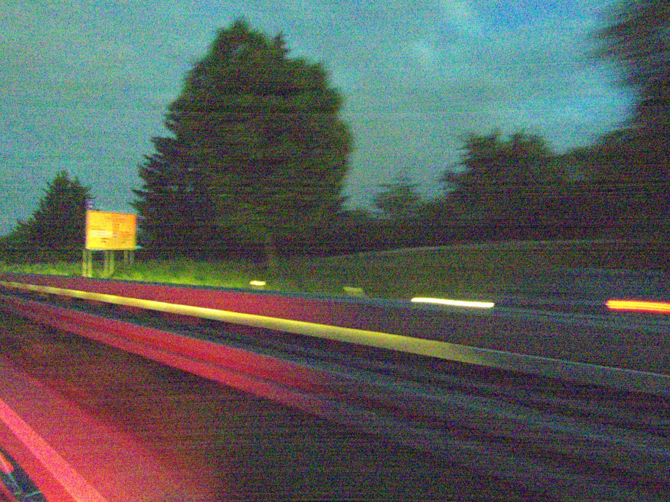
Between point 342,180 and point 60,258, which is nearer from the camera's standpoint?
point 342,180

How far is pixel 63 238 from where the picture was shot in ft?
197

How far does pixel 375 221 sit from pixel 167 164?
2668 cm

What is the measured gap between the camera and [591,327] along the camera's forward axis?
6.71 m

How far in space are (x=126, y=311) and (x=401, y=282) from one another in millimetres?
11207

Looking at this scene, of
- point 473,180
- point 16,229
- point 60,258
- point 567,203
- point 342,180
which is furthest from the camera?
point 16,229

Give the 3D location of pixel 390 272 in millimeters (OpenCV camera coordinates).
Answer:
(2644, 986, 19785)

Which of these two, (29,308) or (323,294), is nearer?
(29,308)

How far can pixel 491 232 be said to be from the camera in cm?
2284

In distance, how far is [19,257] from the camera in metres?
78.5

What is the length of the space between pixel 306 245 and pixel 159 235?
21.1m

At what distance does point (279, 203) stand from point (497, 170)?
25.7 metres

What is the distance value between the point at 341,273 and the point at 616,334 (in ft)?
50.4

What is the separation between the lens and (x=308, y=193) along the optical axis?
22.7 m

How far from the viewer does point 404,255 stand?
21.4 metres

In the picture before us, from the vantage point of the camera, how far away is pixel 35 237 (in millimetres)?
70997

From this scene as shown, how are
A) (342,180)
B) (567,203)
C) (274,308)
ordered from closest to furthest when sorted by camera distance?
(274,308) → (567,203) → (342,180)

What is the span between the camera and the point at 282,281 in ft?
75.5

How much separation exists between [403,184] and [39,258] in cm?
6891

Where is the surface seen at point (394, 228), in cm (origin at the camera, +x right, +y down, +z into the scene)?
(382, -141, 2677)

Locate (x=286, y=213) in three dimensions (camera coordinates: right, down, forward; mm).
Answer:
(-2589, -1941, 22381)

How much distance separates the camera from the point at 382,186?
28302 millimetres

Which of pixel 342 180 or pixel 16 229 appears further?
pixel 16 229
